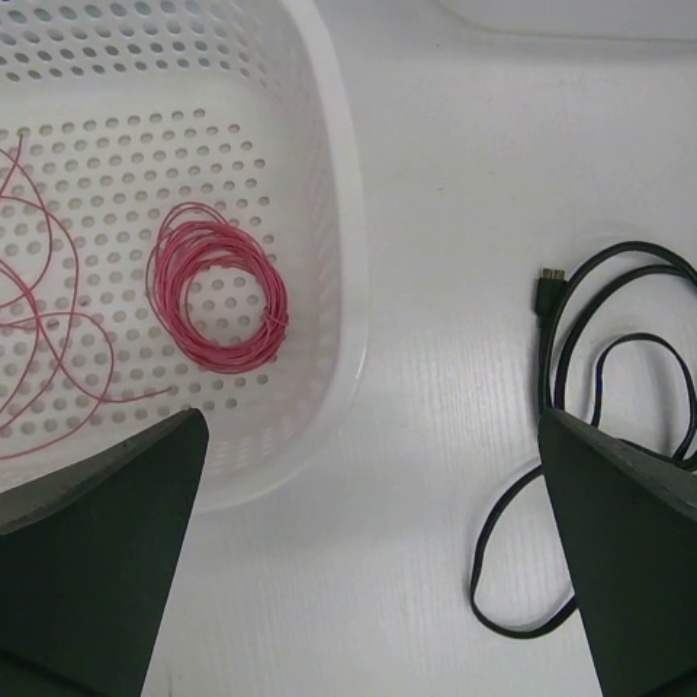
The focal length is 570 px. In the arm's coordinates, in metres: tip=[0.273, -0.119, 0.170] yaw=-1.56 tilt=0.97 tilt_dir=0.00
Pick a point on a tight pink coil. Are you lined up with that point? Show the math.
Tight pink coil: pixel (201, 243)
Spot straight below the gripper: (369, 414)
Offset right in the image ≈ -0.088 m
Offset up in the image ≈ 0.089 m
Image right, in the arm's axes = (cos(yaw), sin(yaw)) = (cos(-1.56), sin(-1.56)) = (0.011, -1.000)
Image up, in the arm's axes = (-sin(yaw), cos(yaw)) = (1.000, 0.011)
Move = offset right * image right + offset up * image up = -0.088 * (0.011, -1.000) + 0.089 * (1.000, 0.011) = (0.088, 0.089) m
Goal = tip + move = (0.273, -0.119) + (0.088, 0.089) = (0.361, -0.030) m
Length of the move = sqrt(0.088^2 + 0.089^2) = 0.125 m
Lined up (within 0.02 m)? 0.125 >= 0.02, so no
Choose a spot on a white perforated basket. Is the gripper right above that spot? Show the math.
White perforated basket: pixel (151, 105)
Spot straight below the gripper: (369, 414)
Offset right in the image ≈ -0.119 m
Offset up in the image ≈ 0.168 m
Image right, in the arm's axes = (cos(yaw), sin(yaw)) = (cos(-1.56), sin(-1.56)) = (0.011, -1.000)
Image up, in the arm's axes = (-sin(yaw), cos(yaw)) = (1.000, 0.011)
Move = offset right * image right + offset up * image up = -0.119 * (0.011, -1.000) + 0.168 * (1.000, 0.011) = (0.167, 0.121) m
Goal = tip + move = (0.273, -0.119) + (0.167, 0.121) = (0.440, 0.002) m
Length of the move = sqrt(0.167^2 + 0.121^2) = 0.206 m
Lined up (within 0.02 m)? 0.206 >= 0.02, so no
